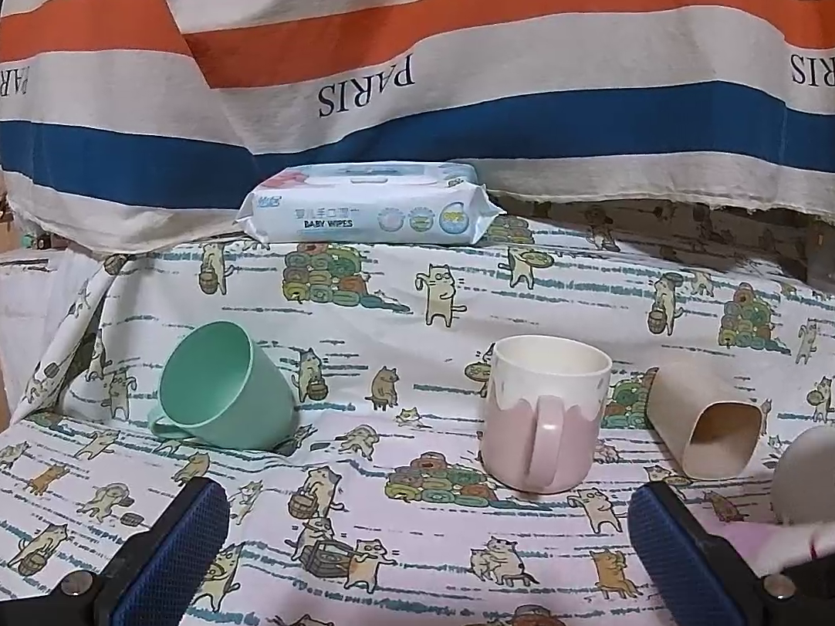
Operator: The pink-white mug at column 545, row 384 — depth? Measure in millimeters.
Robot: The camera is 286 mm from the pink-white mug at column 545, row 384.
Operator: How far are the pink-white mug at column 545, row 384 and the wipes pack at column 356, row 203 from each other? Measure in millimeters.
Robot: It's about 207 mm.
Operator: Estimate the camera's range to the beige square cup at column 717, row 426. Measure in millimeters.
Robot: I'd estimate 362 mm.
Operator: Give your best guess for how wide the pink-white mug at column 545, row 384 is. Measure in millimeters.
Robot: About 78 mm, judging by the image.
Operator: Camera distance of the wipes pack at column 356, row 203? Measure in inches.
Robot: 14.6 in, roughly.
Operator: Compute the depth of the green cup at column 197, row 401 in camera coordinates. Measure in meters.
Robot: Estimated at 0.358 m.
